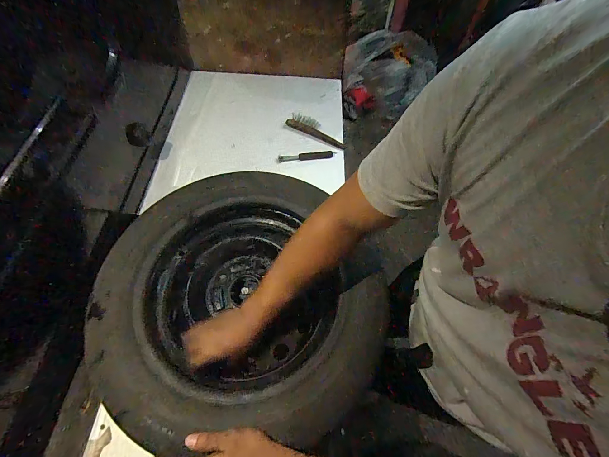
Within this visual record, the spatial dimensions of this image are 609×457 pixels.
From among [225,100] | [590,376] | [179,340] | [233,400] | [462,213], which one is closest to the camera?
[590,376]

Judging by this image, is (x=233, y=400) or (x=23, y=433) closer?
(x=233, y=400)

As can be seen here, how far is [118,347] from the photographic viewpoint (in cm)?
46.4

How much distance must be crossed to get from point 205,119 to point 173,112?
0.091 meters

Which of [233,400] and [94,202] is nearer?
[233,400]

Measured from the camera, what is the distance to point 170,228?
57.2 centimetres

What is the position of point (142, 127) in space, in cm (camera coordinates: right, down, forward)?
(-44.3, -27.7, 79.0)

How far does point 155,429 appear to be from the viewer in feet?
1.324

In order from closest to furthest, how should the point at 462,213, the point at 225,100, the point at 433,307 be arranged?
1. the point at 462,213
2. the point at 433,307
3. the point at 225,100

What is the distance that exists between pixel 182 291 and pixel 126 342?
0.388ft

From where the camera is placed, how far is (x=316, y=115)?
1.036 meters

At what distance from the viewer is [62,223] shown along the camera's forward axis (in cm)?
59.0

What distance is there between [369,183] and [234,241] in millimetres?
348

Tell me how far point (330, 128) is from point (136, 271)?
2.660 ft

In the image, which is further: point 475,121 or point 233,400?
point 233,400

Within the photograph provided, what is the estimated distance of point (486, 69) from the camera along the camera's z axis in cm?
21.7

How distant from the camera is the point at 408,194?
0.316m

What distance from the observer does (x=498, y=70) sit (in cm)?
21.0

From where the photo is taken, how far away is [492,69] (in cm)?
21.3

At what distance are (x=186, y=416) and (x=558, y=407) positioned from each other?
16.72 inches

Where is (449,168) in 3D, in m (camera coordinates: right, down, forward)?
(0.132, -0.054, 0.263)

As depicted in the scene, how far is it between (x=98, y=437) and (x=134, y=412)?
0.201 meters

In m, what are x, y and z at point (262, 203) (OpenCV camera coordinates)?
(-0.088, -0.053, 0.604)
